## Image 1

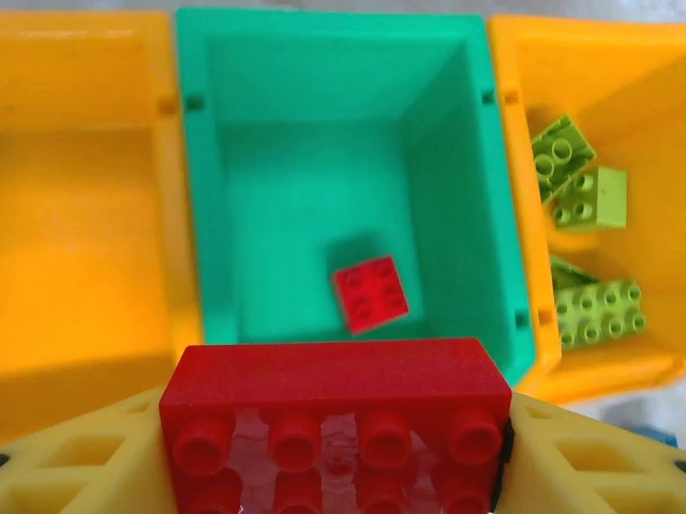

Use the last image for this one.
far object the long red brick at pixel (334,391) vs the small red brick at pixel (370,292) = small red brick
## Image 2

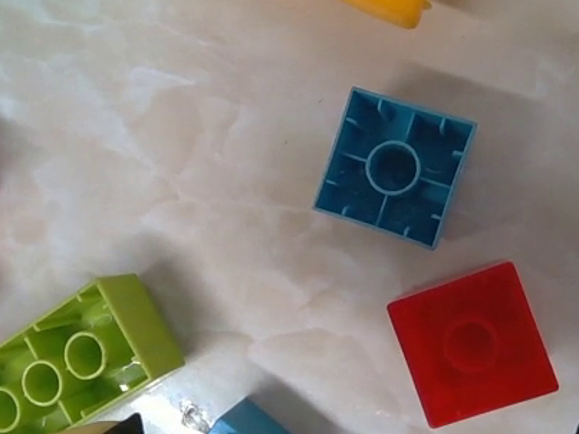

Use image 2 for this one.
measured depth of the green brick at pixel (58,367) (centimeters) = 15.6
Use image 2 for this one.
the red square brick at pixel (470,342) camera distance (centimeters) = 13.6
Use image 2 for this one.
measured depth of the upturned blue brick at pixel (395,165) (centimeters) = 14.1
